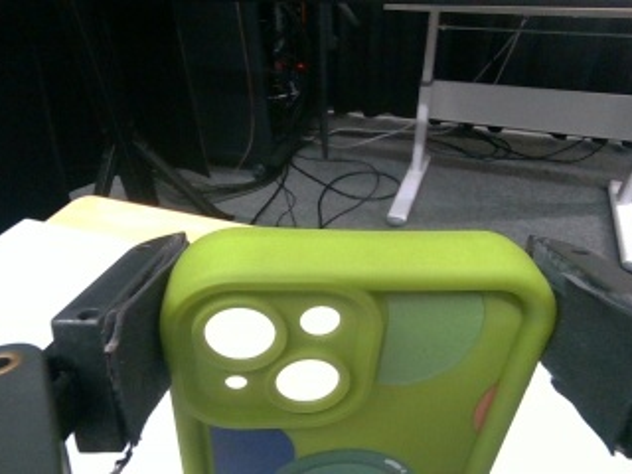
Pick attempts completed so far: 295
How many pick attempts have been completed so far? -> 295 attempts
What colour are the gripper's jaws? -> Dark grey or black
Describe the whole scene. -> A gripper holds a green phone case with camera cutouts above a bright white surface. Behind it is a grey floor with loose cables and the pale metal legs of a table. Dark curtains or panels fill the background.
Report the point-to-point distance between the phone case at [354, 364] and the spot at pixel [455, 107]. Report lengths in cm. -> ~170 cm
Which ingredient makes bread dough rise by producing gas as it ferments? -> Yeast
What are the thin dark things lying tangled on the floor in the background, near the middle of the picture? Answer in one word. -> Cables
